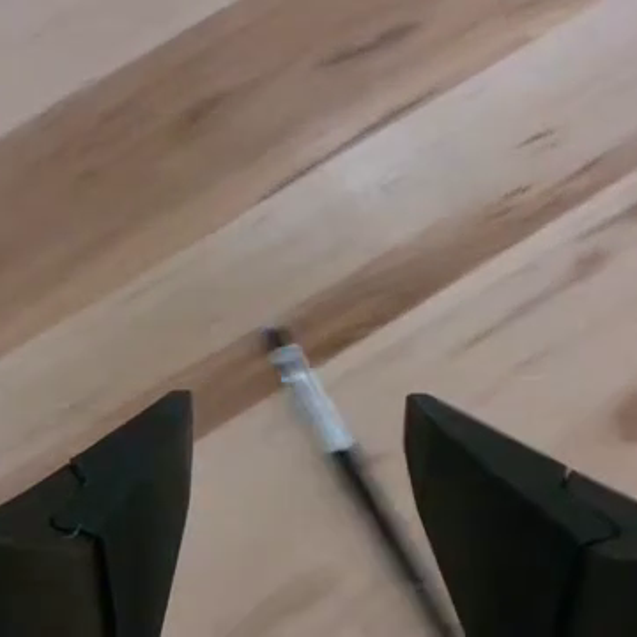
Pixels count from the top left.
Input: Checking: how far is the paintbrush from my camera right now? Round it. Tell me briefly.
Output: Looking through the camera, the paintbrush is about 0.15 m away.
